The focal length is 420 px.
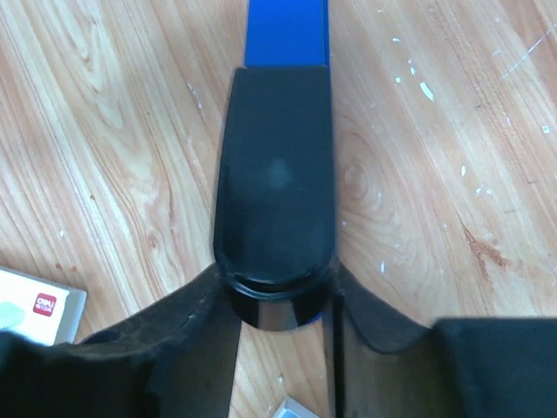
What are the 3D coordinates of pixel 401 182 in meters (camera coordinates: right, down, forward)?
(0.053, -0.012, 0.178)

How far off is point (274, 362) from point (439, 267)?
0.267 feet

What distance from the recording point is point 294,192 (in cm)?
9.8

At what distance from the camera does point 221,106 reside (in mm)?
185

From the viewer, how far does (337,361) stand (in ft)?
0.332

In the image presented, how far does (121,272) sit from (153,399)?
0.131 m

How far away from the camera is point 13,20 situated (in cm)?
19.4

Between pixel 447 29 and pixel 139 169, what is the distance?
0.149 m

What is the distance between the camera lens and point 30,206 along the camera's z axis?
190 millimetres

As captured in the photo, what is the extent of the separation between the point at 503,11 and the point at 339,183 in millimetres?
104

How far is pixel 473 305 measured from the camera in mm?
173

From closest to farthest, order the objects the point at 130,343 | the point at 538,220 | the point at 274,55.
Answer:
the point at 130,343 → the point at 274,55 → the point at 538,220

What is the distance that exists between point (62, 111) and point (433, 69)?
165mm

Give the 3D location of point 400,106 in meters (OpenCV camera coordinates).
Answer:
(0.053, -0.045, 0.179)

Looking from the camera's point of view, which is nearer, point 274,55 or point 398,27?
point 274,55

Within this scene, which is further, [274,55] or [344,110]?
[344,110]

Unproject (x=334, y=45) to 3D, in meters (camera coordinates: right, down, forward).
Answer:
(0.025, -0.072, 0.183)

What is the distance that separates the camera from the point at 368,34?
0.596ft

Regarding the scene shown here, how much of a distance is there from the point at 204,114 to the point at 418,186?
0.323ft

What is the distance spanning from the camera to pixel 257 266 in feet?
0.303

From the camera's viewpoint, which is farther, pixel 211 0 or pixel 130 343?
pixel 211 0

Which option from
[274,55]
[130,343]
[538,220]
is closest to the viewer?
[130,343]

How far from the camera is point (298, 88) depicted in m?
0.110
